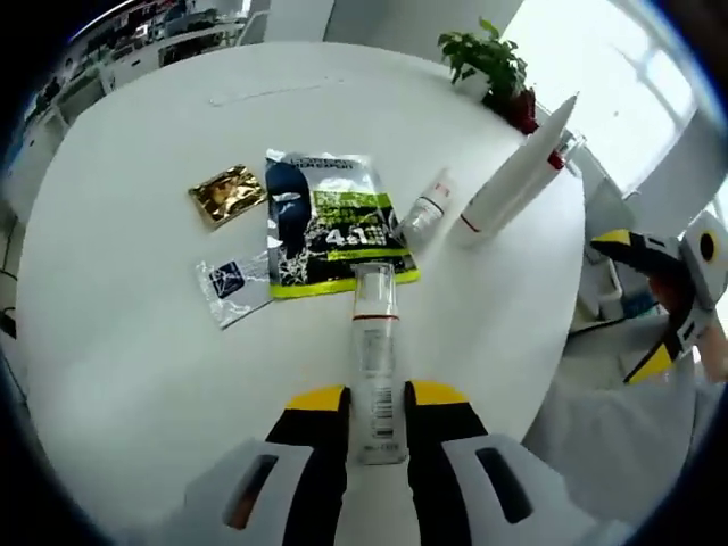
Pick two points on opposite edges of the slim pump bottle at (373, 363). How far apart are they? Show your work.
Physical size ≈ 2.1 cm
Edges: (354, 364), (396, 363)
Apparent size = √((396 - 354)² + (364 - 363)²) = 42 px
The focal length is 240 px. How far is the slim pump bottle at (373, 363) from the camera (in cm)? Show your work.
Depth = focal length × physical size / apparent size = 240 × 2.1 / 42 = 12.0 cm
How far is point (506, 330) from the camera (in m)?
0.204
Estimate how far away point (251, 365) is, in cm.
13.3
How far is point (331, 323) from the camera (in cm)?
16.2
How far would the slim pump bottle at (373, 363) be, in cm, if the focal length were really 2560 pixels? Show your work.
Depth = focal length × physical size / apparent size = 2560 × 2.1 / 42 = 128.0 cm
